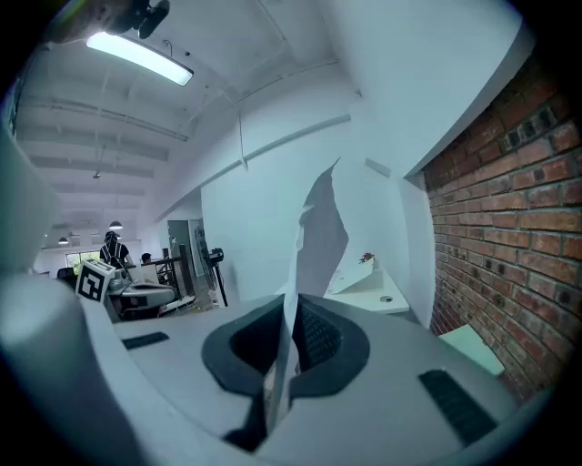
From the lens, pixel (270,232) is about 1.4m away.
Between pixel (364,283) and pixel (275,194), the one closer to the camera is pixel (364,283).
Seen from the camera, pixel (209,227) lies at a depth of 1.9m.
